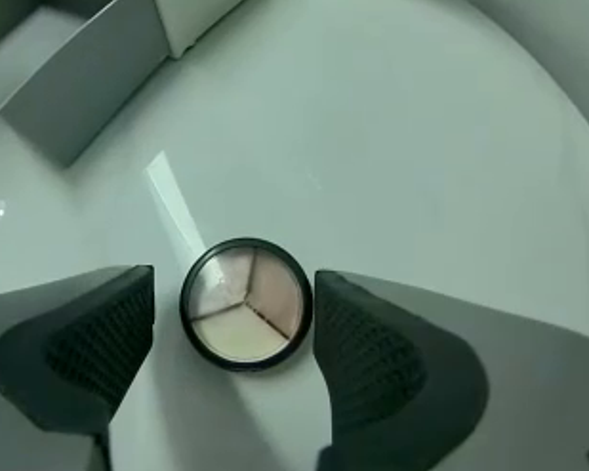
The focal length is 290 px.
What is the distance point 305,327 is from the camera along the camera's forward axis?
11.3 cm

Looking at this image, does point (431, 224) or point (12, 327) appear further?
point (431, 224)

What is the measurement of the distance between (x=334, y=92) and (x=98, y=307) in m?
0.165

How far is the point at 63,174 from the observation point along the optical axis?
13.6 cm

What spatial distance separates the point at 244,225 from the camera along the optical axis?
139 millimetres

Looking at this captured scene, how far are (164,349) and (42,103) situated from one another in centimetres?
13.1

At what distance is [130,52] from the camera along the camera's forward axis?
0.129 meters

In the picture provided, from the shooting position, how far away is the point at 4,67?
151mm

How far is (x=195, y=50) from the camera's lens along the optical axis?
0.170 meters

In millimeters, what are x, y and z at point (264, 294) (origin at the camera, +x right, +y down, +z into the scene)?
(-11, 23, 115)

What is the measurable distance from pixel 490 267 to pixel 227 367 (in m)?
0.128

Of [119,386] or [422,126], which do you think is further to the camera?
[422,126]

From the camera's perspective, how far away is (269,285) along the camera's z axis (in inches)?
4.54

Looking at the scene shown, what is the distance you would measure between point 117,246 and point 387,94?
180 millimetres

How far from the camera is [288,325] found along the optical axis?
11.2cm

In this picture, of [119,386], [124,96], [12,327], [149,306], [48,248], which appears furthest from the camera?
[124,96]

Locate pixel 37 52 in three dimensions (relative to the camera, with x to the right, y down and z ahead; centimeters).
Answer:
(-22.9, -14.8, 15.7)

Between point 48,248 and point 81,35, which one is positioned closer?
point 81,35

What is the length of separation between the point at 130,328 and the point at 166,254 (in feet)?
0.173

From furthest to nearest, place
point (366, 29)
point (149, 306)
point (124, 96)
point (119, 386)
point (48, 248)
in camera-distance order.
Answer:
point (366, 29), point (124, 96), point (48, 248), point (149, 306), point (119, 386)

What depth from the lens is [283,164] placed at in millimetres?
149

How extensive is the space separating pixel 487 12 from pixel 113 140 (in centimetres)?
35.3

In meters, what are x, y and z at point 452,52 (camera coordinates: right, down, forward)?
(0.129, -0.128, 0.185)
